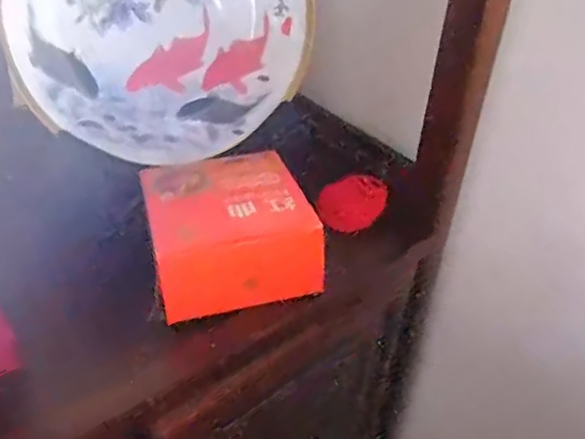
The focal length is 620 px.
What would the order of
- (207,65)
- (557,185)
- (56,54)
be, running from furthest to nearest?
1. (207,65)
2. (56,54)
3. (557,185)

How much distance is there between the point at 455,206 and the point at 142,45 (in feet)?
0.98

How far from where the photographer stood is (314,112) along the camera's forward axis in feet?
1.84

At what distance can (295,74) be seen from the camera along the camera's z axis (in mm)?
555

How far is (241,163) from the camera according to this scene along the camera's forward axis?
52.6 cm

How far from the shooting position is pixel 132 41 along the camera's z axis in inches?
20.27

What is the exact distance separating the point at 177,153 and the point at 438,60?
23.6 cm

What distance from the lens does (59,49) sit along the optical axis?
1.608ft

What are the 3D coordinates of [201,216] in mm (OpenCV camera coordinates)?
(-67, -2, 458)

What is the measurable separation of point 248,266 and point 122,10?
0.23 m

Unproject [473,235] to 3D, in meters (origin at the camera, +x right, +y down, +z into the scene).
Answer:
(0.155, 0.013, 0.533)

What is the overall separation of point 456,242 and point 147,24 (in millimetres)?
324

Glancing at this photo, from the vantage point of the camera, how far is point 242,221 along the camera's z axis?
1.502ft

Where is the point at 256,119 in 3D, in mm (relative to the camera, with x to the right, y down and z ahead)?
(-32, -91, 563)

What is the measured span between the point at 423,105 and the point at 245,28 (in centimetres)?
16.5

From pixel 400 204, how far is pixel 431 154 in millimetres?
59

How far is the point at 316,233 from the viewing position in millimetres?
461

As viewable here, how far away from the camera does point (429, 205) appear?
54.6cm

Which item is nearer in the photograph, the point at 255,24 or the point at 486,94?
the point at 486,94

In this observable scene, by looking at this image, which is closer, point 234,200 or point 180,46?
point 234,200

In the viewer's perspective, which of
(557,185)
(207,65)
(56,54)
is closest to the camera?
(557,185)

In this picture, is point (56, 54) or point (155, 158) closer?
point (56, 54)

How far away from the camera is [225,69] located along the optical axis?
546mm
